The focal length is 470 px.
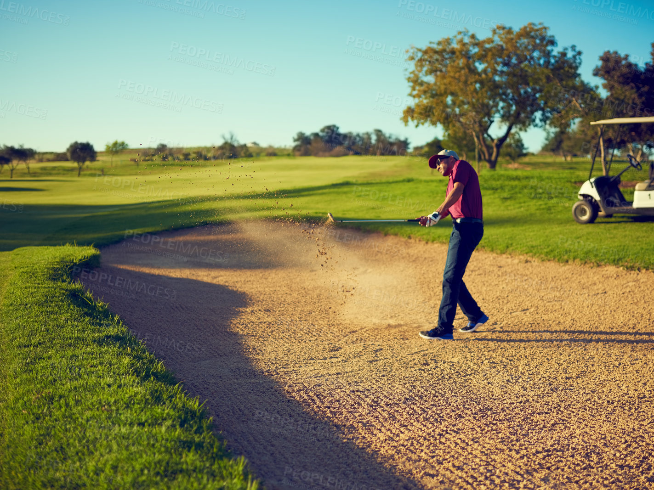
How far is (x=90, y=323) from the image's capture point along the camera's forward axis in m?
6.12

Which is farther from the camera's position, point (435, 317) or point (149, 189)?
point (149, 189)

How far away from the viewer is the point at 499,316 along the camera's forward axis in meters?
7.37

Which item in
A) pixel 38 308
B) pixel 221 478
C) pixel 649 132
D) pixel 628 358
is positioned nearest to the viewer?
pixel 221 478

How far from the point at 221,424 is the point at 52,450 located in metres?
1.29

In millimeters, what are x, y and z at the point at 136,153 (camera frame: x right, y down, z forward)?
(-3661, -1772, 9286)

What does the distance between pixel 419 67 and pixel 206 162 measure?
29.7 metres

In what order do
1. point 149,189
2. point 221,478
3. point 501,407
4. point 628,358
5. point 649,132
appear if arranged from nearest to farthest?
point 221,478 → point 501,407 → point 628,358 → point 649,132 → point 149,189

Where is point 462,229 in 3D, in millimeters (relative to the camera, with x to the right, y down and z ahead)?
(1776, -205, 6053)

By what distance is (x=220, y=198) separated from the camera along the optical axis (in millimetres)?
13264

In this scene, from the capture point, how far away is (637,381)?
15.9ft

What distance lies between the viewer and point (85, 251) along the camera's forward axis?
10371mm

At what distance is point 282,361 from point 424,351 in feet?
5.89

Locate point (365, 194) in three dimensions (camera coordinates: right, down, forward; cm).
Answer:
(185, -243, 2232)

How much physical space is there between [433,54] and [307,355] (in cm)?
3715

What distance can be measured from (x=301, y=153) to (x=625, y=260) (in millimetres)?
60473

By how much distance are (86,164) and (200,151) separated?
43.3 m

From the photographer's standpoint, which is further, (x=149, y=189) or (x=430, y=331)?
(x=149, y=189)

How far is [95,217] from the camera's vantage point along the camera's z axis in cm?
1986

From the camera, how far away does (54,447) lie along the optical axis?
3.37 m

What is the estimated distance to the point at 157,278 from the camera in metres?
9.70

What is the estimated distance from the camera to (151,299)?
27.2 ft

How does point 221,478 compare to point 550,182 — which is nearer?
point 221,478
